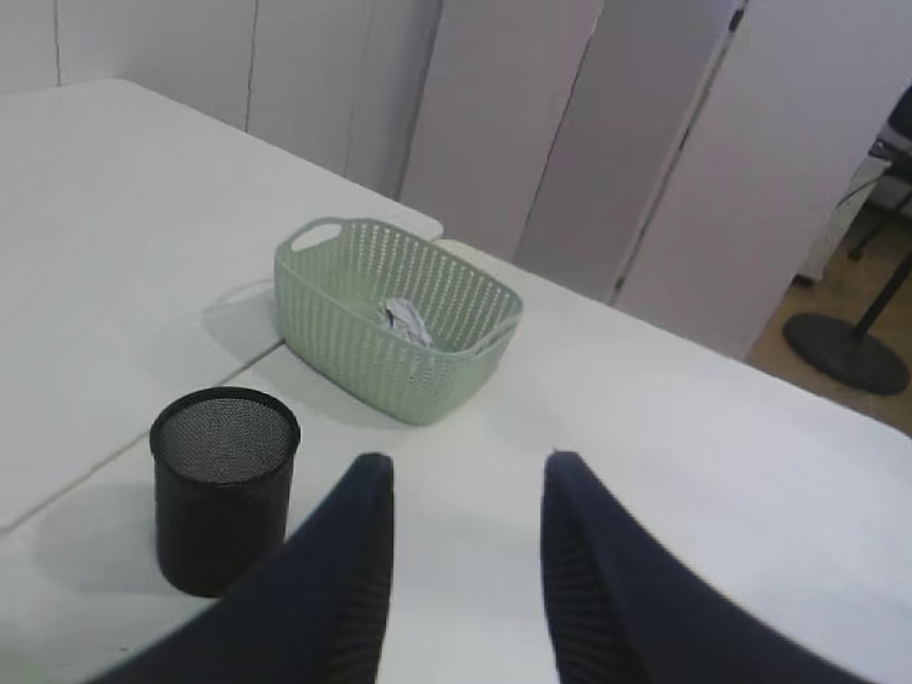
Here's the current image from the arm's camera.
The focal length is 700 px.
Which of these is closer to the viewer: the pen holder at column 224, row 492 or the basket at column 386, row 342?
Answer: the pen holder
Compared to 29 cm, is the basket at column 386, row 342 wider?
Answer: no
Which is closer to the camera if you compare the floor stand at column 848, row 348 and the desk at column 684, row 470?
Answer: the desk
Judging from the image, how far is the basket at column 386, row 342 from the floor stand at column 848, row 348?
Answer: about 217.1 cm
